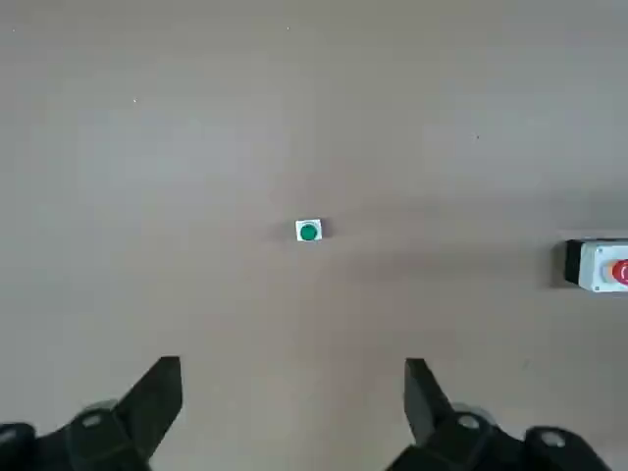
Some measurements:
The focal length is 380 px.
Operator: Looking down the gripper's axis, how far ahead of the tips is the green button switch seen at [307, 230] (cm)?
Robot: Around 40.8 centimeters to go.
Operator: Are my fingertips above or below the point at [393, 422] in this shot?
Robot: The fingertips appear above the point at [393, 422] in the shot.
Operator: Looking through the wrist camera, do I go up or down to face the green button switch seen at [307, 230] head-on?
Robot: Up, as the camera sees it.
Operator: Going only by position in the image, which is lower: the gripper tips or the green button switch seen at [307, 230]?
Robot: In the image, the gripper tips appear lower than the green button switch seen at [307, 230].
